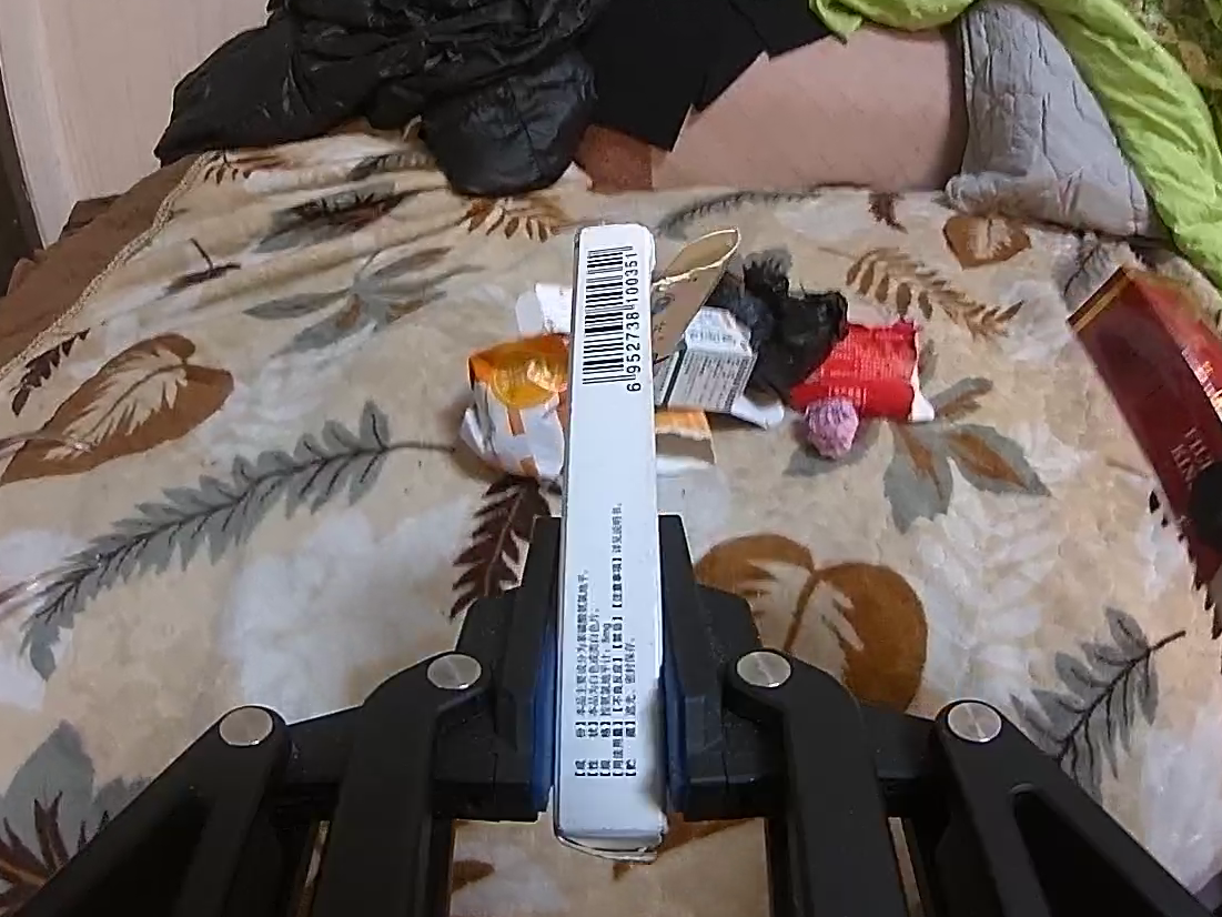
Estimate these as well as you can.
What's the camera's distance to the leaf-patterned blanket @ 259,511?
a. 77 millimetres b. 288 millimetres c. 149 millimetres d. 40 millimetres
b.
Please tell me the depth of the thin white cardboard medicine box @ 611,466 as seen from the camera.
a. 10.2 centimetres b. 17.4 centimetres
a.
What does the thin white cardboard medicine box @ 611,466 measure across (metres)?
0.014 metres
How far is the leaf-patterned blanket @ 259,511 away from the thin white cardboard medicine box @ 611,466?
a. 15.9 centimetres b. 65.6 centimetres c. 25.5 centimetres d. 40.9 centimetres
c.
